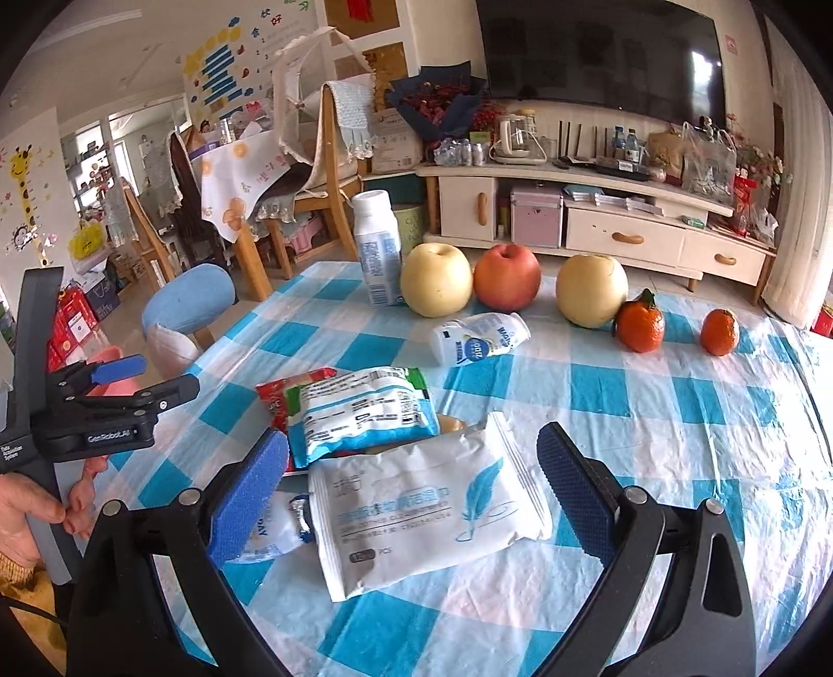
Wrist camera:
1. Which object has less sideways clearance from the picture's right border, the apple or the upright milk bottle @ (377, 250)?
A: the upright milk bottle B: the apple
B
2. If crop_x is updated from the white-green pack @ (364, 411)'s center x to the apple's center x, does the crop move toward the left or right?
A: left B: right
B
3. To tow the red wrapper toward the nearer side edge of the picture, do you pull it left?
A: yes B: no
A
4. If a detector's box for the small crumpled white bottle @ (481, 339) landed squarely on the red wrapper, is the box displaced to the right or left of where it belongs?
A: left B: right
A
